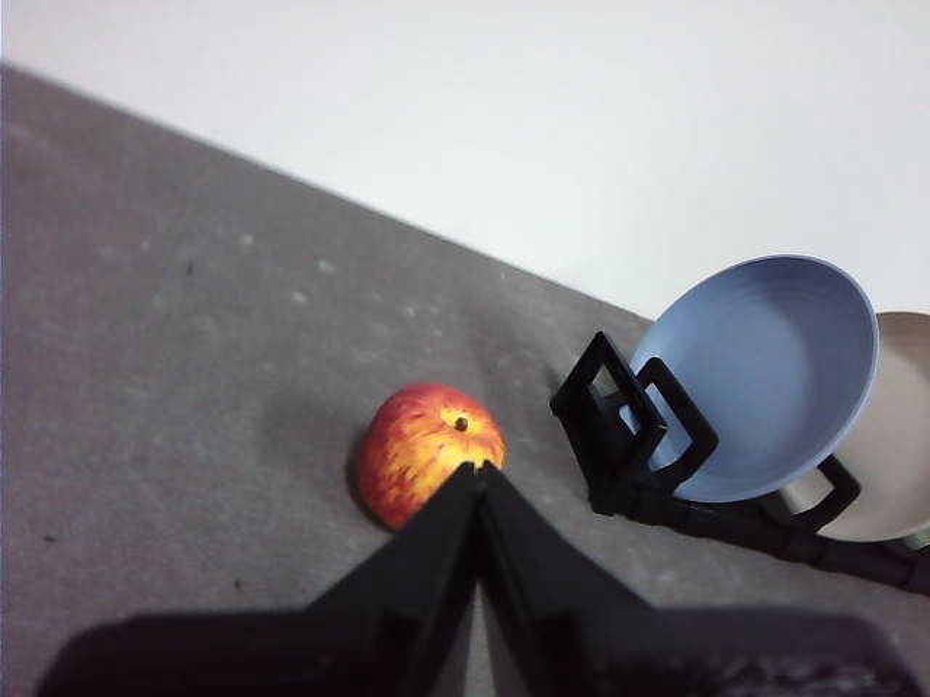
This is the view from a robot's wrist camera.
Measured at the fingertips, my distance to the apple is 196 millimetres.
